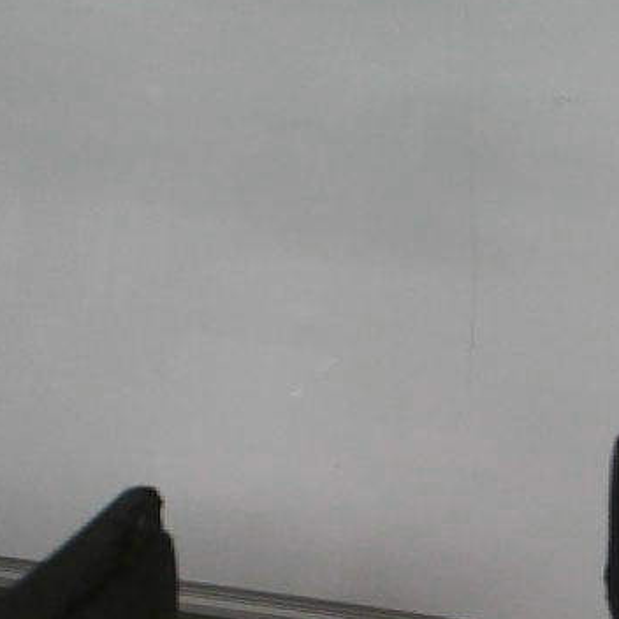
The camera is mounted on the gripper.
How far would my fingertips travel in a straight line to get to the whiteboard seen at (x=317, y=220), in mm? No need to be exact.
226

